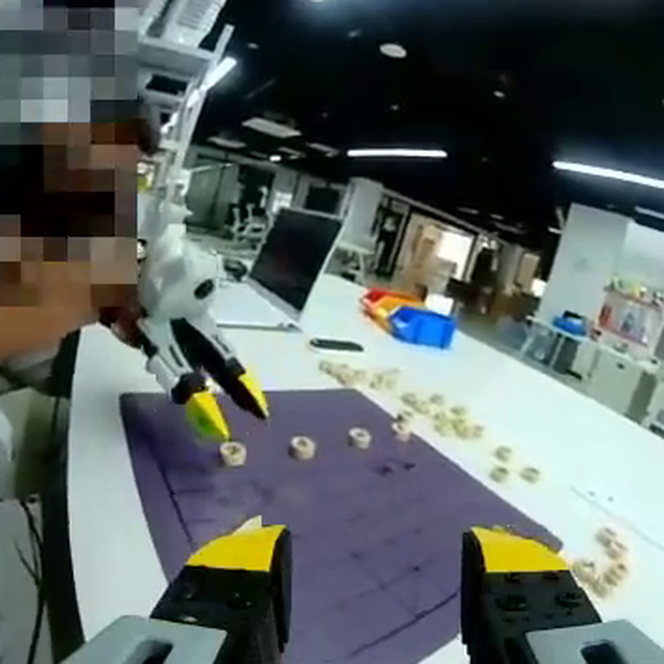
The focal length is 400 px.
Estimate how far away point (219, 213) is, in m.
5.123
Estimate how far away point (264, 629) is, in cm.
6.2
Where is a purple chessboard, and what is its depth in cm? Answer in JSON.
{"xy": [377, 518], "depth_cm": 34.8}
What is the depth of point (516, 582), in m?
0.081
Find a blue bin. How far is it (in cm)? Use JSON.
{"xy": [418, 326], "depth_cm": 104.6}
